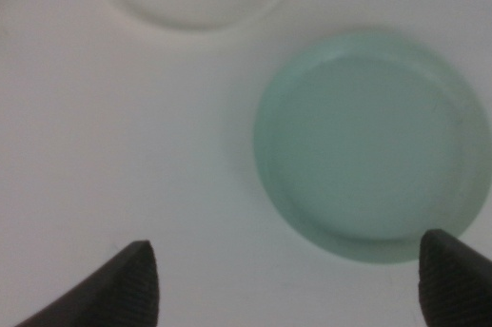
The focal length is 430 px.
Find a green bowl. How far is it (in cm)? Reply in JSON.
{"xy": [375, 156], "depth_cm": 34.7}
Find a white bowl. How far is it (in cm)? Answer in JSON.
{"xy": [197, 4], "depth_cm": 37.5}
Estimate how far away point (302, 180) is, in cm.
33.8
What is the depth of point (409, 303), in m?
0.32
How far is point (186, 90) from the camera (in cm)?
35.3
